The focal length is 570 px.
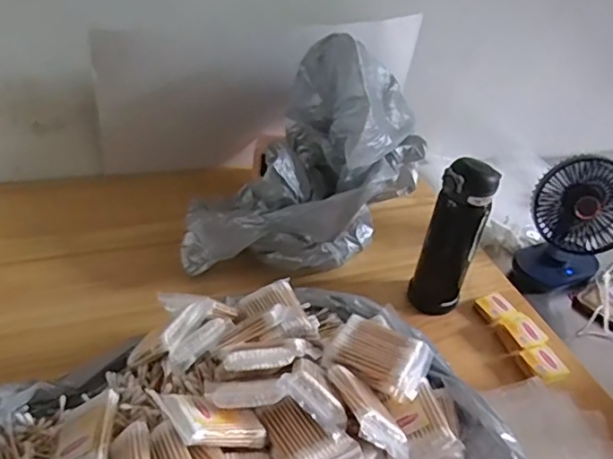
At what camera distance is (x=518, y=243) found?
0.97m

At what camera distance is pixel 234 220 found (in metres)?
0.71

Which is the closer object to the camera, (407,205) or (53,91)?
(53,91)

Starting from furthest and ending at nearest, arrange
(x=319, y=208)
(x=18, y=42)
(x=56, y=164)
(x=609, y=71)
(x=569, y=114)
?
(x=569, y=114) → (x=609, y=71) → (x=56, y=164) → (x=18, y=42) → (x=319, y=208)

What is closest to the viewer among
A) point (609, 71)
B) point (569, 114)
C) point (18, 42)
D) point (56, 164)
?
point (18, 42)

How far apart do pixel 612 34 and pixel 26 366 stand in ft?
4.82

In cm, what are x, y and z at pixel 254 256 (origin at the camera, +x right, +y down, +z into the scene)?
(-7.0, 3.7, 76.3)

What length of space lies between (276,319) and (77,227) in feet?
1.29

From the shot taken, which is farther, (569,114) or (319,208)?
(569,114)

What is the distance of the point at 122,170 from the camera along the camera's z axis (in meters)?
0.92

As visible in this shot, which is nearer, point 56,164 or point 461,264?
point 461,264

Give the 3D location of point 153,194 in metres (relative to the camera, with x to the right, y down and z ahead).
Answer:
(-0.230, -0.052, 0.858)

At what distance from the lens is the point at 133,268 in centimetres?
77.0

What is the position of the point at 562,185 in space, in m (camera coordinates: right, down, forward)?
(0.445, -0.077, 0.992)

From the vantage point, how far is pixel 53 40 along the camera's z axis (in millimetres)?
805

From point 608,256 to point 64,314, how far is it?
0.91 m

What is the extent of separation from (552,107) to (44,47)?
138.0 cm

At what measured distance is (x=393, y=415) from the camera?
0.51m

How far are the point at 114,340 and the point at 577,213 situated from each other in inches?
26.98

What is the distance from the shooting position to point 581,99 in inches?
62.29

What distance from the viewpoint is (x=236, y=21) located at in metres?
0.86

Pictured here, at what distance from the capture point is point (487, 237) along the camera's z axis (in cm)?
95.8

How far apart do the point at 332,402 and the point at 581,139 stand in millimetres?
1467
